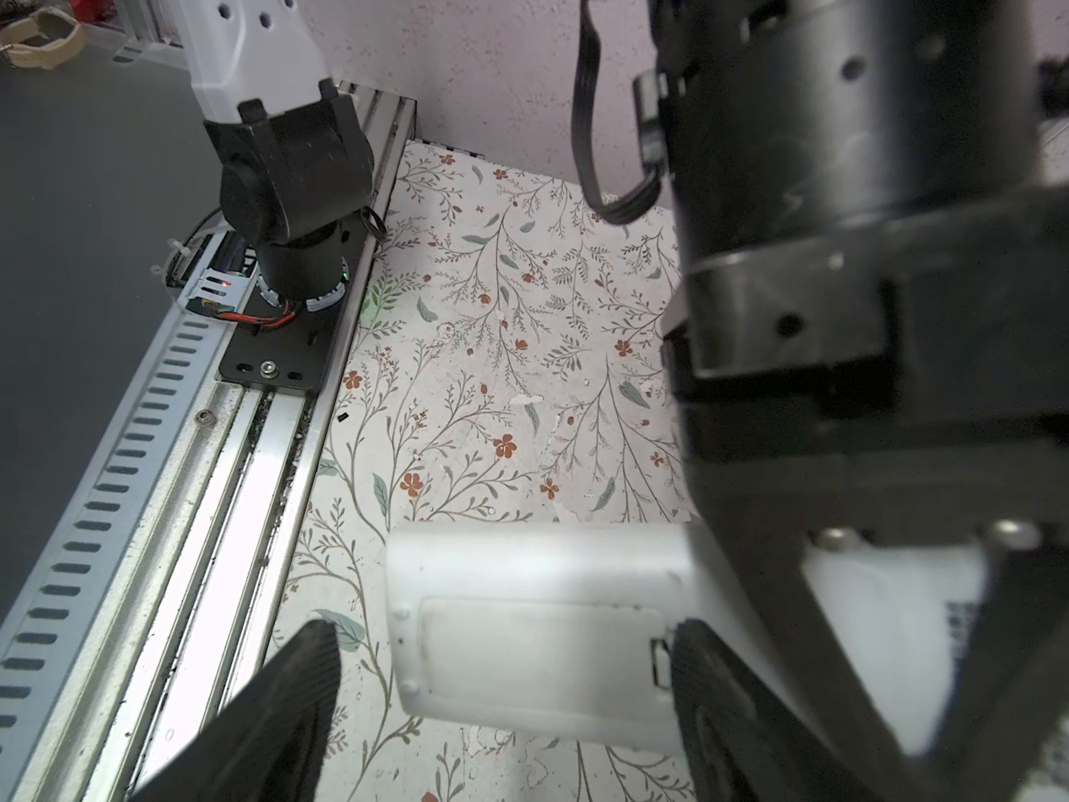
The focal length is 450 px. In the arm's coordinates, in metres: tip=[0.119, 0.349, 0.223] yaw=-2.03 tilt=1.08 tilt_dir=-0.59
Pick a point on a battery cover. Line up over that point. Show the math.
Battery cover: pixel (535, 649)
Going straight down, the gripper lands at: (487, 653)
Gap right in the image ≈ 0.011 m
Gap up in the image ≈ 0.001 m
Image right, in the arm's axes = (cos(yaw), sin(yaw)) = (cos(-2.03), sin(-2.03)) = (-0.443, -0.896)
Image up, in the arm's axes = (-sin(yaw), cos(yaw)) = (0.896, -0.443)
Move = gap right × image right + gap up × image up = 0.011 × (-0.443, -0.896) + 0.001 × (0.896, -0.443) = (-0.004, -0.010) m
Target = tip + move = (0.119, 0.349) + (-0.004, -0.010) = (0.115, 0.339) m
Distance to move = √((-0.004)² + (-0.010)²) = 0.011 m
Lined up before moving (within 0.02 m)? 0.011 < 0.02, so yes
